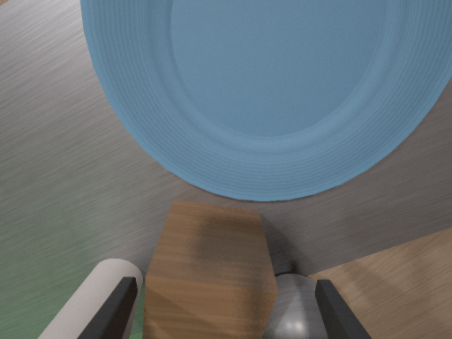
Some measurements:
**What's the z-distance of the ball at (x=295, y=311) from the camera? I need it in cm.**
18.3

**How far from the plate at (x=269, y=85) is the block at (x=209, y=275)? I need it in cm.**
12.6

**Could you work out the distance between the ball at (x=295, y=311) and the cup at (x=93, y=299)? I need it in cm.**
15.2

**Let me know whether the cup at (x=93, y=299) is farther from the camera than 30 centimetres. Reply YES or NO.**
NO

**Please tell me the depth of the plate at (x=269, y=85) as seen from the camera. I need it in cm.**
16.4

**What's the distance between the spot at (x=305, y=293) and the spot at (x=447, y=156)? I need it in cm.**
15.5

**I want the depth gap: how far behind the block at (x=209, y=275) is the spot at (x=305, y=293)? I need it in cm.**
5.5

